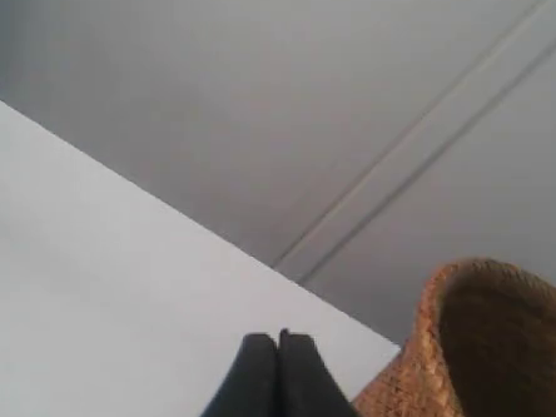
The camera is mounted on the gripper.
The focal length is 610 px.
camera to the straw basket at pixel (x=521, y=406) distance pls
Give it in mm. Format: JSON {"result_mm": 492}
If you stretched a string from the straw basket at pixel (x=521, y=406) straight to point (x=231, y=194), how long would it be? Give it in mm. Format: JSON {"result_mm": 727}
Any idea how far point (x=358, y=192) is from point (x=104, y=297)? Give it in mm. Format: JSON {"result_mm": 636}
What distance is point (x=10, y=341) from the camera at? Give it in mm. Format: JSON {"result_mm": 462}
